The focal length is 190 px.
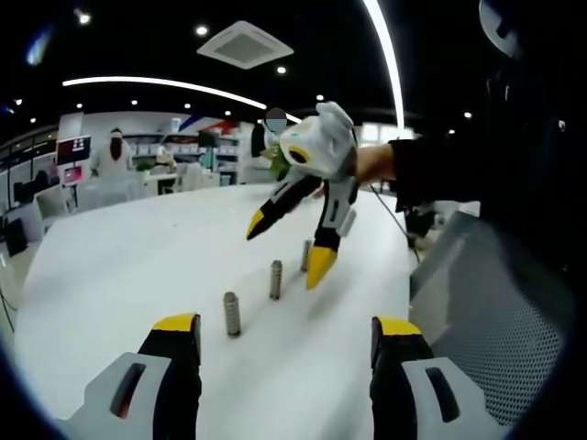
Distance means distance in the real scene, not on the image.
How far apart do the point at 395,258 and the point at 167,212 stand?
77.1 centimetres

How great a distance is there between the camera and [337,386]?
0.437 feet

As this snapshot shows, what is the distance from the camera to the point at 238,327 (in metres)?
0.188

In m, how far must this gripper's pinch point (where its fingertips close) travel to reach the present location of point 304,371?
0.090

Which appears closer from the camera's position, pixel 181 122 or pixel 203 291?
pixel 203 291

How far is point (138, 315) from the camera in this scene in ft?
0.563

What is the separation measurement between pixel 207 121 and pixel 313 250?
4979 mm

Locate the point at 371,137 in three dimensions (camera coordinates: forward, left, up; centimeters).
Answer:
(400.3, -189.0, 213.7)

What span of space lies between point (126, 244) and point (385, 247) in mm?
665

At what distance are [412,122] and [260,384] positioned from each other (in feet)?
16.130

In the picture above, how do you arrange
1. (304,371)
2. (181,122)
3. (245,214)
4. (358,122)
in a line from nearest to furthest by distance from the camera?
1. (304,371)
2. (245,214)
3. (181,122)
4. (358,122)

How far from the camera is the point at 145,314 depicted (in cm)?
17.8

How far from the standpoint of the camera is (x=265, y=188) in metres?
1.425

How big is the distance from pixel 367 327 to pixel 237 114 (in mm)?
5383

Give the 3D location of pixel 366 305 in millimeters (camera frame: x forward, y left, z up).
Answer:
(255, -109, -116)

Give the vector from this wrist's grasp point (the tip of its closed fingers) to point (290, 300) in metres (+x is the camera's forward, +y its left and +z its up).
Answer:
(0.145, 0.007, -0.045)

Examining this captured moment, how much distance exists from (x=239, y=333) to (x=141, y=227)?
0.488m

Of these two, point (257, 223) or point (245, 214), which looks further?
point (245, 214)

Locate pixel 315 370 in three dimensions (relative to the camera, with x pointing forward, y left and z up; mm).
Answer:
(152, -22, -142)

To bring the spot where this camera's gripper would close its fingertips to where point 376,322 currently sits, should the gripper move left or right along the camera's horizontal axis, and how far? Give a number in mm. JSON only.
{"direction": "right", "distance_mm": 47}

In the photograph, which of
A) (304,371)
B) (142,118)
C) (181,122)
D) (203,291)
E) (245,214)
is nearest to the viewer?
(304,371)

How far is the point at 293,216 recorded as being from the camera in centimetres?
70.4

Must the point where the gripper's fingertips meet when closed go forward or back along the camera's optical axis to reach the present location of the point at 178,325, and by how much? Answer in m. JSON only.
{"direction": "back", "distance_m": 0.035}

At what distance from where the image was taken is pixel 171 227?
1.584 feet

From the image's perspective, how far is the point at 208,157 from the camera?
12.382 ft

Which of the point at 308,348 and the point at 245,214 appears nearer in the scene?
the point at 308,348

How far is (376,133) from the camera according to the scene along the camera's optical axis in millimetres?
3922
